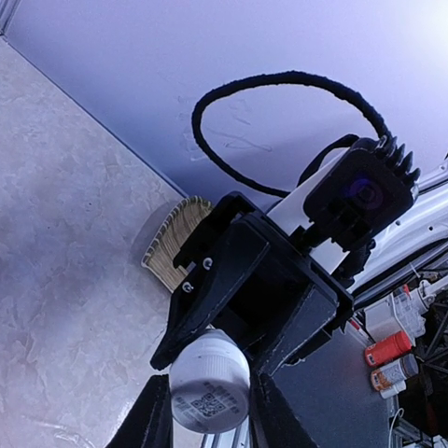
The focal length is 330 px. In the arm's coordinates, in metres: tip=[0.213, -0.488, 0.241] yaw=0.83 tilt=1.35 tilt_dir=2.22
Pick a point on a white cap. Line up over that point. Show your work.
White cap: at (209, 373)
Going straight down, the gripper lands at: (209, 387)
Gap right in the picture ≈ -0.006 m
Gap up in the picture ≈ 0.001 m
Picture right, in the arm's axes = (cos(yaw), sin(yaw)) = (cos(0.83), sin(0.83)) = (0.675, 0.738)
Picture up, in the arm's axes = (-sin(yaw), cos(yaw)) = (-0.738, 0.675)
Move = gap right × picture right + gap up × picture up = -0.006 × (0.675, 0.738) + 0.001 × (-0.738, 0.675) = (-0.005, -0.004) m
Target = tip + move = (0.213, -0.488) + (-0.005, -0.004) = (0.208, -0.492) m
Distance to move = √((-0.005)² + (-0.004)²) = 0.006 m
Lined up already (within 0.02 m)? 0.006 < 0.02, so yes
